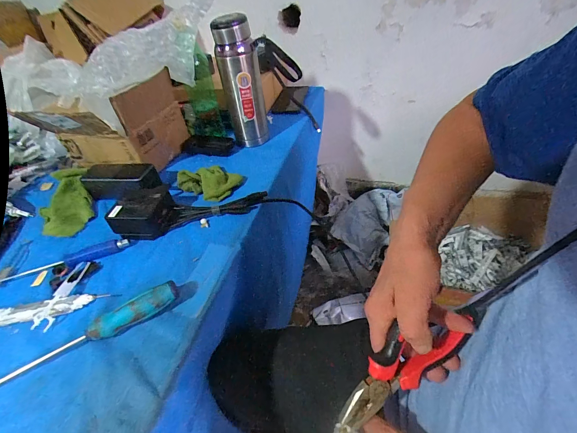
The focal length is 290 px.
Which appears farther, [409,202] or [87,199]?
[87,199]

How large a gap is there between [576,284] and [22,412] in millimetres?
495

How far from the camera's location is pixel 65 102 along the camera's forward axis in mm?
615

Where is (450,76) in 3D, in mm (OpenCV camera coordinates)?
(437, -379, 783)

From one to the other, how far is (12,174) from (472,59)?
1.111 meters

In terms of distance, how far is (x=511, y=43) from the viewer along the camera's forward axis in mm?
711

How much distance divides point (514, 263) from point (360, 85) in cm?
70.3

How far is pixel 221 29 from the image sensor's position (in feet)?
1.626

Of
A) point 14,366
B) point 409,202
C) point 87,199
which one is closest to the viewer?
point 409,202

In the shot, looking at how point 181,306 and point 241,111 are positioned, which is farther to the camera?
point 241,111

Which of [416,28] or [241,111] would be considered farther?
[416,28]

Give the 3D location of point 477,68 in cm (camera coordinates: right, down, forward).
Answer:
(49.9, -39.1, 76.6)

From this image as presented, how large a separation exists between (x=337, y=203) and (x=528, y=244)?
0.602m

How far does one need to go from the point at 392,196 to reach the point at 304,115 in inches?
18.38

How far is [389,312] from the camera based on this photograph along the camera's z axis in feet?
0.881

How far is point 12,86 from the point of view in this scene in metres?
0.634

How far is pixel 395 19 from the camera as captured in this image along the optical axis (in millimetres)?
715

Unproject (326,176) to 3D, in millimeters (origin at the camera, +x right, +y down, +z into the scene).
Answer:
(124, -131, 959)

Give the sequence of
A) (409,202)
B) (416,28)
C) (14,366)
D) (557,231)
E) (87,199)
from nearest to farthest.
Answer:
(557,231) → (409,202) → (14,366) → (87,199) → (416,28)

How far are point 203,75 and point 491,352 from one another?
64.7 cm

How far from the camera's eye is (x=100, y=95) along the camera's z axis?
1.742 feet

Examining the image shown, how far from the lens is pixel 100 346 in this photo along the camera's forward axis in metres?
0.331

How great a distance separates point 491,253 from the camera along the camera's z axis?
2.902ft
